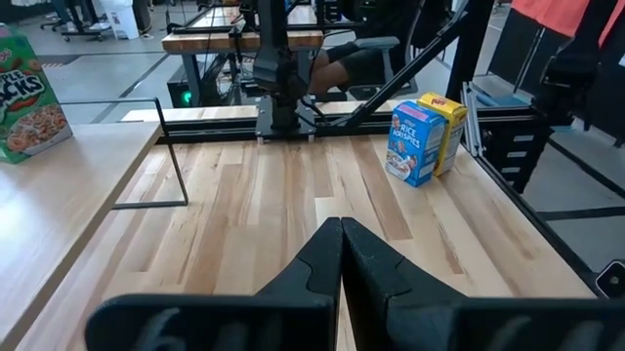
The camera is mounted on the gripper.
The depth of pixel (238, 223) is 47.8 cm.
Of pixel (341, 28) and pixel (500, 55), the one sitting further away is pixel (500, 55).
From the lens, pixel (517, 242) is about 43.9 cm away.
